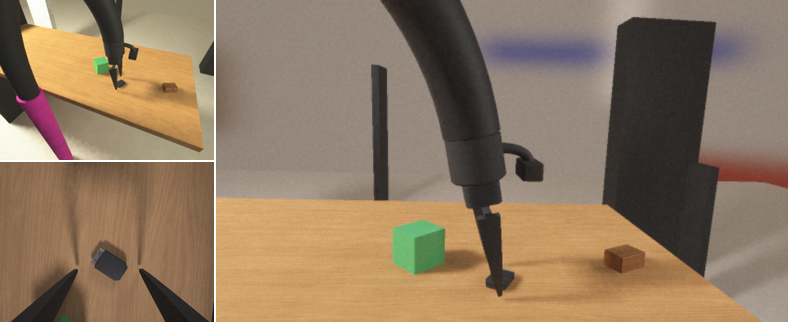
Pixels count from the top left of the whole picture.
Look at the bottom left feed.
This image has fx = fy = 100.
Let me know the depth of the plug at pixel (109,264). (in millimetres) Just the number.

132

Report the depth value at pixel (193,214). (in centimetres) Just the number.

14.1

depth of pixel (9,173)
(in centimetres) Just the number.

14.5

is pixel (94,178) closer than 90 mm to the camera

no

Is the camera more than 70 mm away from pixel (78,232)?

yes

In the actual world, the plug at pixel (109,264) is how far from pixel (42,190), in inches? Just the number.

5.7

